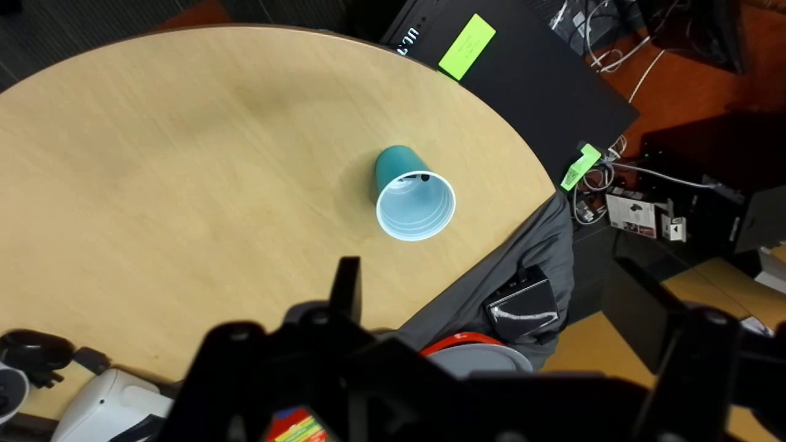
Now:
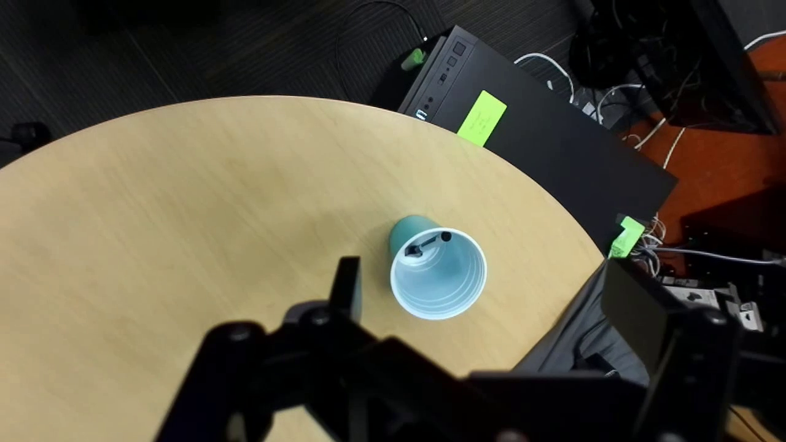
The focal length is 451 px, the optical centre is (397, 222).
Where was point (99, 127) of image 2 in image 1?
[114, 48]
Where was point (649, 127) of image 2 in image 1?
[633, 43]
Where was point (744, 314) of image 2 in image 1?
[674, 227]
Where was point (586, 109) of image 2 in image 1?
[576, 19]
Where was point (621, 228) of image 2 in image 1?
[580, 154]
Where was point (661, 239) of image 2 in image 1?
[620, 153]
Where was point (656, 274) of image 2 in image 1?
[608, 184]
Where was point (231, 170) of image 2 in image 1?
[238, 95]
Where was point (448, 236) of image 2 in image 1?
[427, 177]
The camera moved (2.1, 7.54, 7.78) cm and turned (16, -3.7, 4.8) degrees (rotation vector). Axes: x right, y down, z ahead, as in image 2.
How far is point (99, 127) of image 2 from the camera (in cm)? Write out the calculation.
Same point in image 1: (114, 48)
Lens distortion: small
Corrected for the turn = (114, 48) rotated by (-16, 3.7, -4.8) degrees = (160, 206)
Disparity in y = 206 − 127 = 79 px
Pixels from centre = 206 − 222 = -16 px
Depth = (focal length × move down − pixels from centre × move ahead) ÷ disparity = (451 × 7.54 − (-16) × 7.78) ÷ 79 = (3400.54 − (-124.48)) ÷ 79 = 3525.02 ÷ 79 = 44.6 cm
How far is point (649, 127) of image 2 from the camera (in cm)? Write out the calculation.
Same point in image 1: (633, 43)
Lens distortion: small
Corrected for the turn = (633, 43) rotated by (-16, 3.7, -4.8) degrees = (642, 155)
Disparity in y = 155 − 127 = 28 px
Pixels from centre = 155 − 222 = -67 px
Depth = (focal length × move down − pixels from centre × move ahead) ÷ disparity = (451 × 7.54 − (-67) × 7.78) ÷ 28 = (3400.54 − (-521.26)) ÷ 28 = 3921.8 ÷ 28 = 140.1 cm
